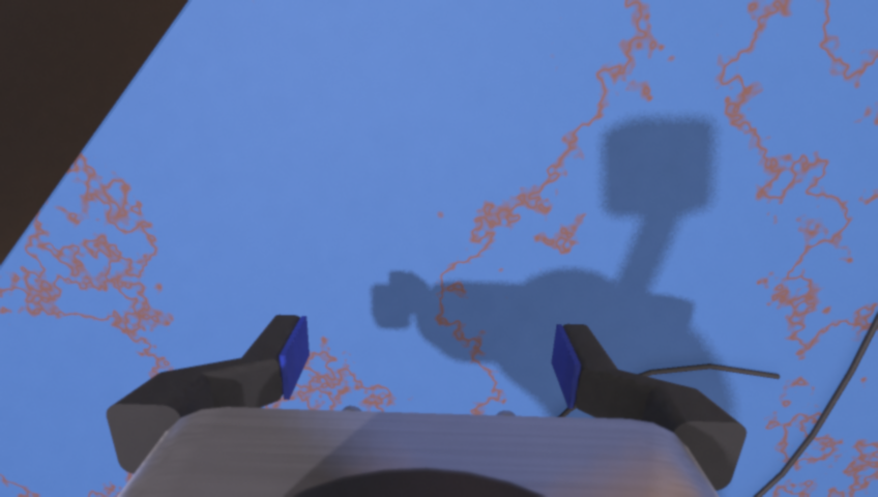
quick check: the spot at pixel (703, 310) left or right of the tool tip
Answer: right
quick check: the spot at pixel (211, 6) left or right of the tool tip
Answer: left
quick check: the spot at pixel (696, 378) left or right of the tool tip
Answer: right
